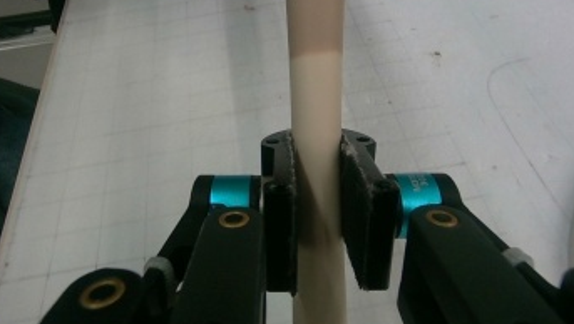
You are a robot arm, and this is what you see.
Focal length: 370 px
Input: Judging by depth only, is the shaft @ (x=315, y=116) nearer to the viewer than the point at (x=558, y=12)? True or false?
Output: true
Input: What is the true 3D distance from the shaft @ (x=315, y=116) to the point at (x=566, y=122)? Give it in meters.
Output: 0.185 meters
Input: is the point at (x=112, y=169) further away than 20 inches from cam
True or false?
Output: false
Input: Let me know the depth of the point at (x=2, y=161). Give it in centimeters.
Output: 29.2 centimeters
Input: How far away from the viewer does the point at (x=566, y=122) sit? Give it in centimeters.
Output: 20.0 centimeters
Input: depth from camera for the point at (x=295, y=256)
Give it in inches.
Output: 3.1 inches
